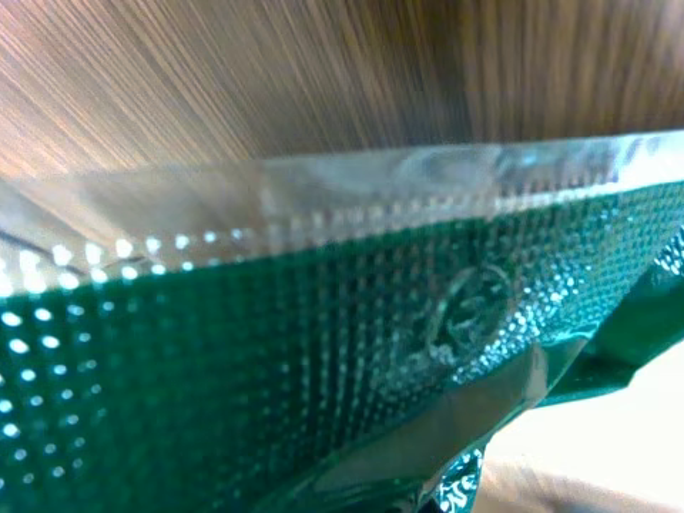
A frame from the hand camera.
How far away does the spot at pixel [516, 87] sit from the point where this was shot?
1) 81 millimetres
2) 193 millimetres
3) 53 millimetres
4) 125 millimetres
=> 1) 81 millimetres
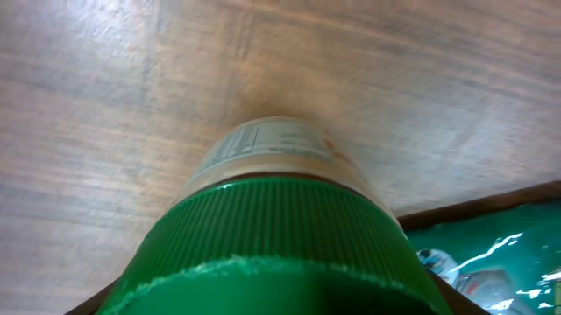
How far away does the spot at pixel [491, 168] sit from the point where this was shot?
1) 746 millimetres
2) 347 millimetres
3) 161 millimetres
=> 3) 161 millimetres
